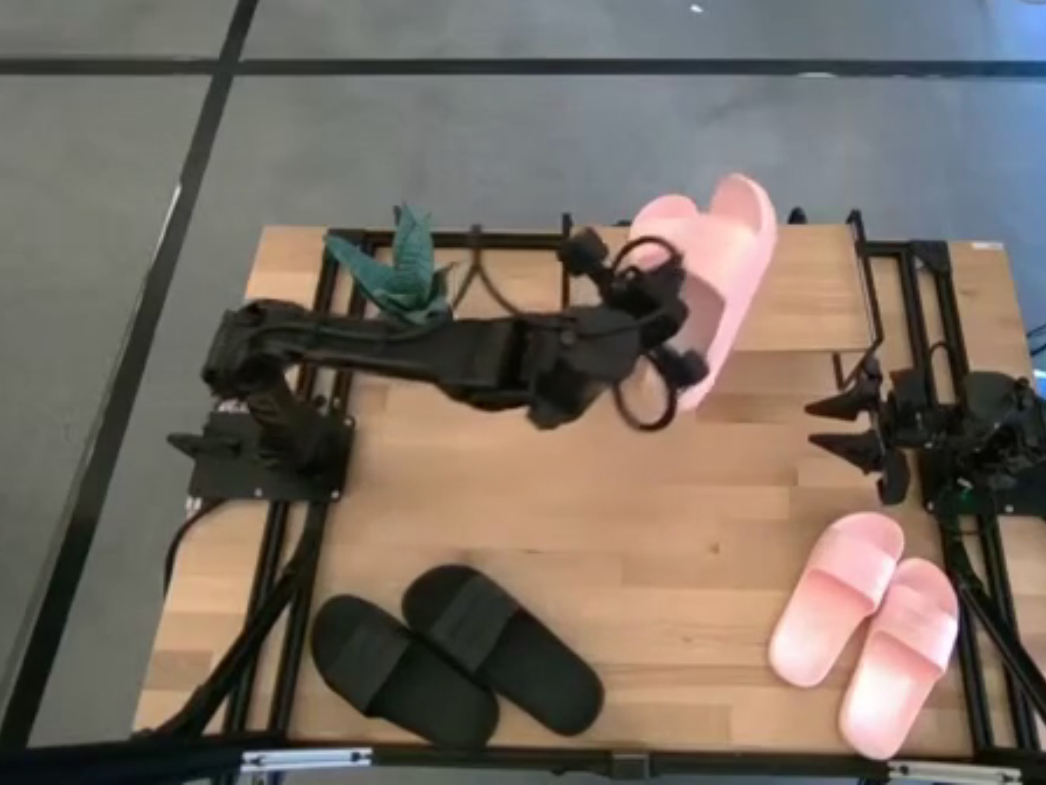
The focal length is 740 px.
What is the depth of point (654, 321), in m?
0.639
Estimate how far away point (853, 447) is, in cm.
87.0
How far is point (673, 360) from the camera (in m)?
0.700
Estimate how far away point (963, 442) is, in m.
0.864
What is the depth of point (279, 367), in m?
0.659
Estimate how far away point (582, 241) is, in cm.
66.4
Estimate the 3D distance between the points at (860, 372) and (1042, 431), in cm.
21.4
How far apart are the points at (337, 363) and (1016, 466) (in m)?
0.785
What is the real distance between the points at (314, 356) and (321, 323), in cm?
2.9
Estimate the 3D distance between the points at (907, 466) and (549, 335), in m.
0.464
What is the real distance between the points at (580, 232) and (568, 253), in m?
0.026
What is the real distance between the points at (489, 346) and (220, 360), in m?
0.255
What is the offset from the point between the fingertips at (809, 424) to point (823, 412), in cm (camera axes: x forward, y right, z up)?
1.7, 2.2, 1.3
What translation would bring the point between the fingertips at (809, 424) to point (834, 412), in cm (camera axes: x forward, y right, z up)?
1.9, 3.7, 1.3
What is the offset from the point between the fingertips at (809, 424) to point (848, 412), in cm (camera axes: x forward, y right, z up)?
2.2, 5.5, 1.3
